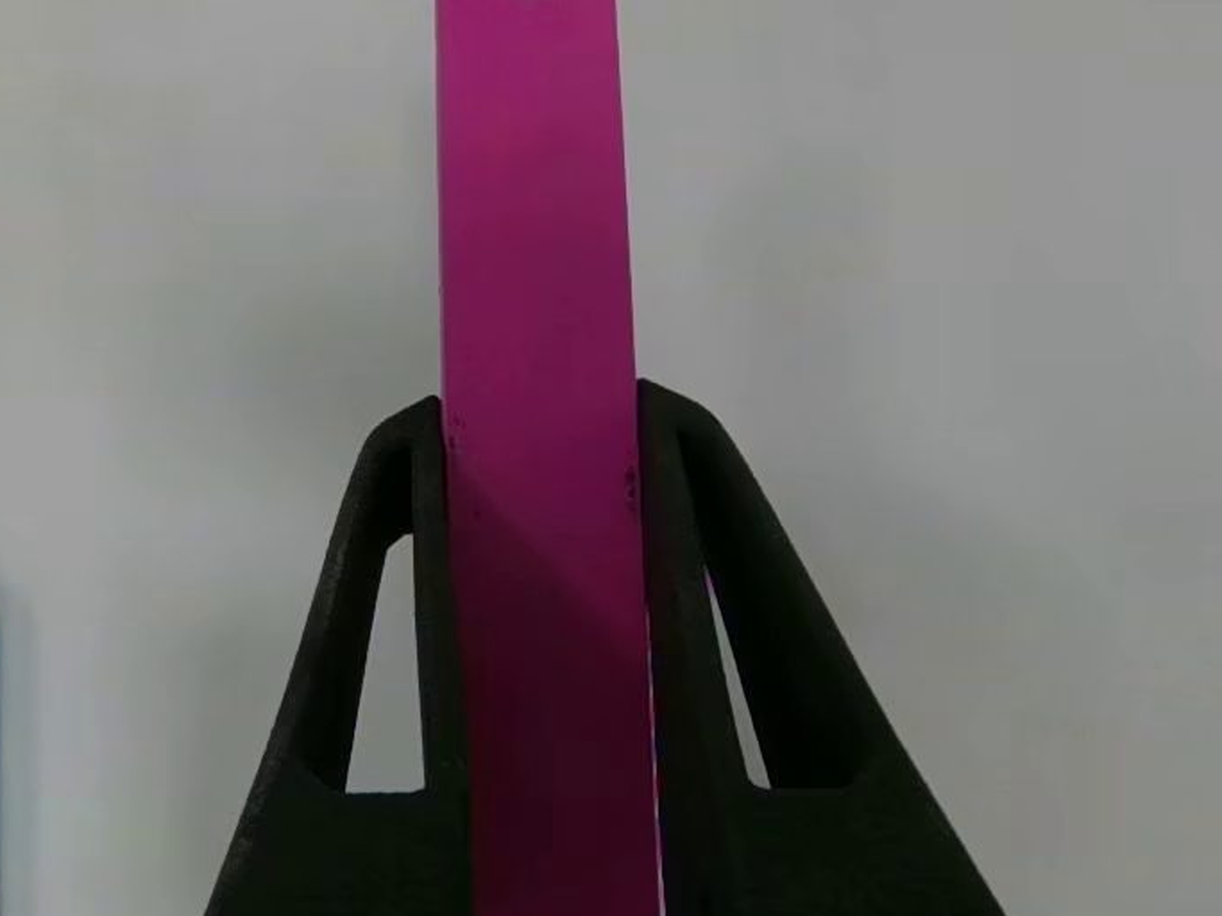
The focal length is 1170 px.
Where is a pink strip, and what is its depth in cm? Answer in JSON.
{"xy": [546, 534], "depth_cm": 12.1}
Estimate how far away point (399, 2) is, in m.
0.227
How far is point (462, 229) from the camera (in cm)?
12.8
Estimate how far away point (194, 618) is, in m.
0.190
